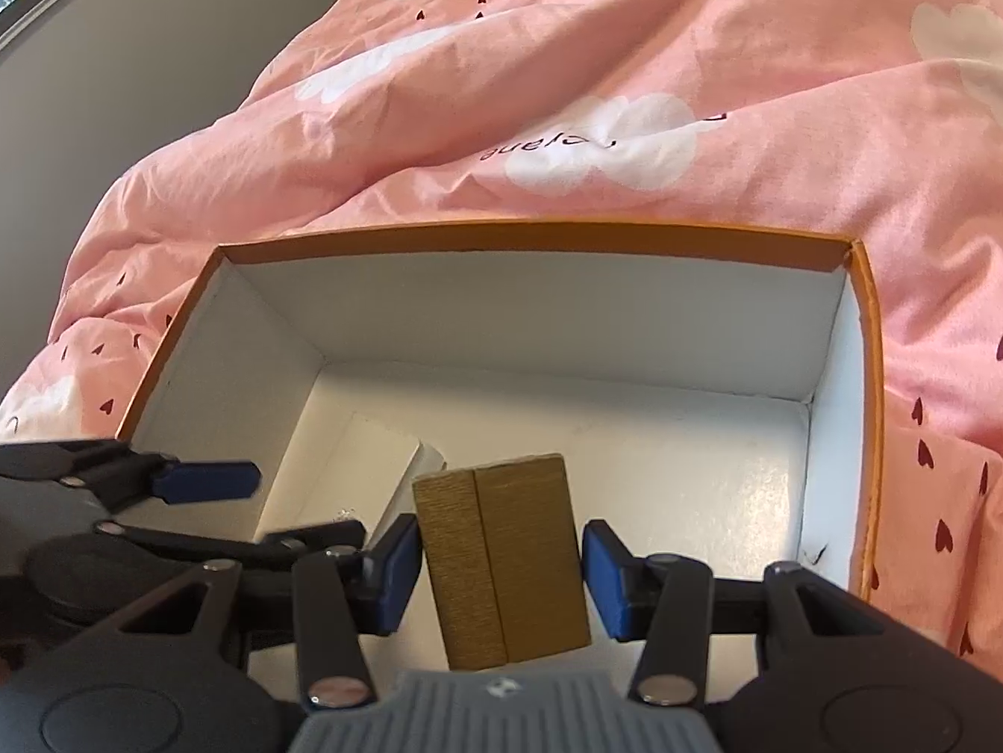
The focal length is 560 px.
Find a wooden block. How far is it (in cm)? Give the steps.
Pixel: (448, 512)
Opposite edges: (430, 576), (489, 565)
Apparent size = √((489 − 430)² + (576 − 565)²) = 60 px
Actual size ≈ 1.5 cm
Distance from the camera = focal length × actual size / apparent size = 560 × 1.5 / 60 = 14.0 cm
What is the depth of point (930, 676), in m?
0.048
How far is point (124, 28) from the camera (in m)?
0.925
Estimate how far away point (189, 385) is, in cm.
25.7
